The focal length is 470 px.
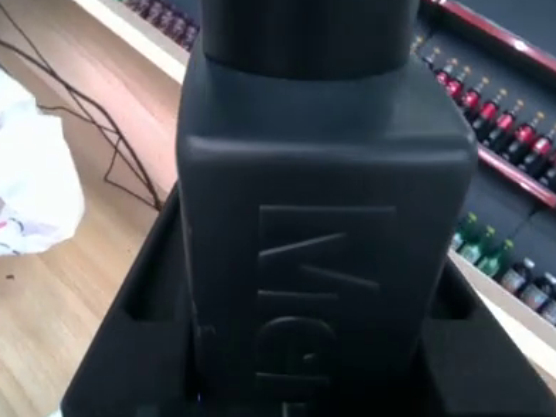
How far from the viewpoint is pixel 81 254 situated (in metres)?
0.40

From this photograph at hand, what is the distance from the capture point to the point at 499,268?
5.504 feet

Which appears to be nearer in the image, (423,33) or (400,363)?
(400,363)

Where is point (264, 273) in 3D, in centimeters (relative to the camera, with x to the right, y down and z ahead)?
(-0.2, 0.9, 6.3)

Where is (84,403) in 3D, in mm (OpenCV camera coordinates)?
(-27, 27, 64)

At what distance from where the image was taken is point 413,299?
6.7 cm

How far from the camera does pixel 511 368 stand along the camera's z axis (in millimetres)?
74

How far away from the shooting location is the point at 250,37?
60 mm

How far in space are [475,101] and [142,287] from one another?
1.77 m

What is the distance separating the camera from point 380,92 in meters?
0.06

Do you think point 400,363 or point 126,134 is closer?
point 400,363

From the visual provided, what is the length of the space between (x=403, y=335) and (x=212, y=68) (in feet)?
0.16

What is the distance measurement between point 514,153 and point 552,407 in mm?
1750

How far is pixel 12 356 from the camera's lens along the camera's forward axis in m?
0.27

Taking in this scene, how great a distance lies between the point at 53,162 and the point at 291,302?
0.986 ft

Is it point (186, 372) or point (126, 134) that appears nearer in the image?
point (186, 372)

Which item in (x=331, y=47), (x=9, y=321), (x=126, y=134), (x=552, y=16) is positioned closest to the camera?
(x=331, y=47)

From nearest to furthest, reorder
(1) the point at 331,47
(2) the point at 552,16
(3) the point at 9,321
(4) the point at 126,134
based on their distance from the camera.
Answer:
(1) the point at 331,47
(3) the point at 9,321
(4) the point at 126,134
(2) the point at 552,16

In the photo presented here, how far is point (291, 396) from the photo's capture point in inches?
3.06

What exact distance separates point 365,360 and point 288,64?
4.6 centimetres

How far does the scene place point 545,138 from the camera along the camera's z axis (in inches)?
63.11

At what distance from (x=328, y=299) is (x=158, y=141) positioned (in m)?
0.59

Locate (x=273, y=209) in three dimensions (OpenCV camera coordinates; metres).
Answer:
(-0.001, 0.000, 0.057)
